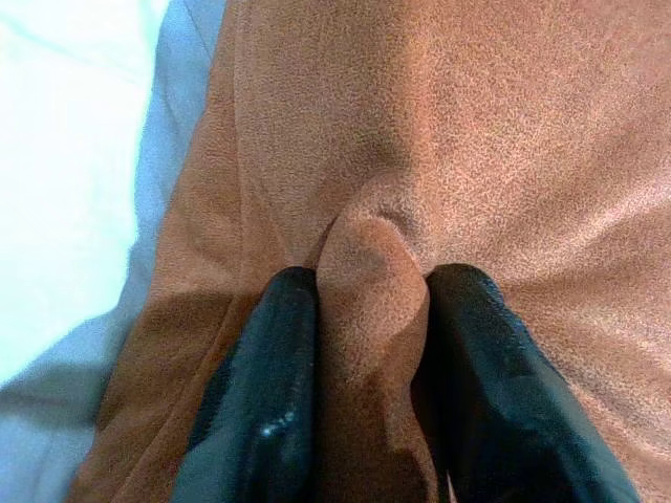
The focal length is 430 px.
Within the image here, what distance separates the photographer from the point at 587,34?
96mm

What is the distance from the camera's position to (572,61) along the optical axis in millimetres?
97

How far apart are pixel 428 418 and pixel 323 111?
0.066m

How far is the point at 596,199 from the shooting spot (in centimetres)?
10.6

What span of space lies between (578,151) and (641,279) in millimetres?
39

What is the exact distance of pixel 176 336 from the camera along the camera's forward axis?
0.114m

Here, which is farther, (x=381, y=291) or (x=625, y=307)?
(x=625, y=307)

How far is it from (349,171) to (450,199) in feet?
0.074

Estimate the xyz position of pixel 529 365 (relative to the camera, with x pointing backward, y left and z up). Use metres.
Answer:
(-0.061, -0.028, -0.017)

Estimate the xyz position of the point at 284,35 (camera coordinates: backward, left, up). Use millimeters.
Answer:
(-98, 12, 50)

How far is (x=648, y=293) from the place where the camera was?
3.97 inches

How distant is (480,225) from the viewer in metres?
0.090

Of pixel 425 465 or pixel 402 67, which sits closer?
pixel 425 465

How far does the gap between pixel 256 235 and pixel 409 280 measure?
5.1 cm

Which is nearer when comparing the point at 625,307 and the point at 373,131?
the point at 373,131

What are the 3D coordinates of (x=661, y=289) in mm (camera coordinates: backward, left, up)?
(-104, -80, -10)

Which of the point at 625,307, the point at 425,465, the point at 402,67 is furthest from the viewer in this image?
the point at 625,307

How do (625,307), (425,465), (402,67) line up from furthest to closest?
1. (625,307)
2. (402,67)
3. (425,465)

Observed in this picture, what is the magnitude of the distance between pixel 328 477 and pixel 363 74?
0.074 metres

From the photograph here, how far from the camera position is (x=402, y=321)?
71mm

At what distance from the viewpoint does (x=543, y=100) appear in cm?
9.6

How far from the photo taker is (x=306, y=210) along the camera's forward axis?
0.099 metres

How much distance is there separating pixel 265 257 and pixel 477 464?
2.66 inches
